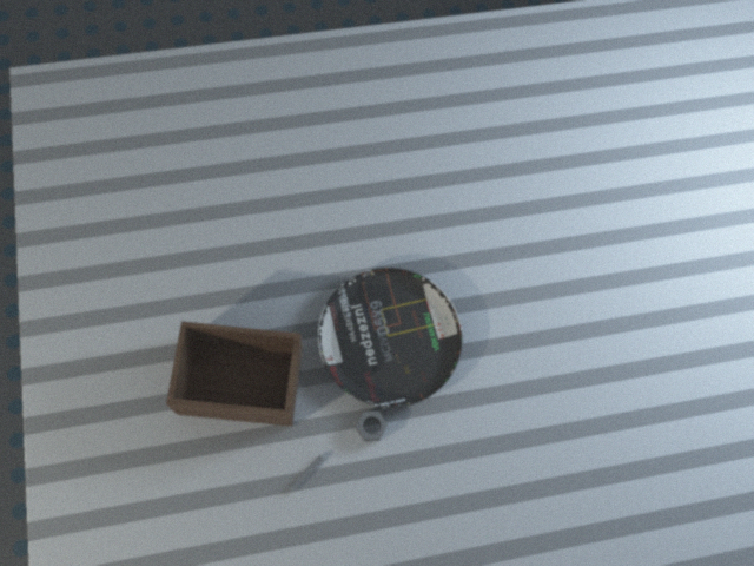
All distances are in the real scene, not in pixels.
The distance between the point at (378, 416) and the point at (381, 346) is 72 mm.
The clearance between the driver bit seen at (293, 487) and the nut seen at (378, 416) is 40 mm.
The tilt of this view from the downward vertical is 20°.
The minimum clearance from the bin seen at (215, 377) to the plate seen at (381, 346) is 16 mm.
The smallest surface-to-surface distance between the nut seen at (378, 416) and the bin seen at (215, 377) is 60 mm.
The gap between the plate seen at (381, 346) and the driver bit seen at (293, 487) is 61 mm.
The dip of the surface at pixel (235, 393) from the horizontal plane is 0°.
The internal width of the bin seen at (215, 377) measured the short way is 66 mm.
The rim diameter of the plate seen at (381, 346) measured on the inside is 139 mm.
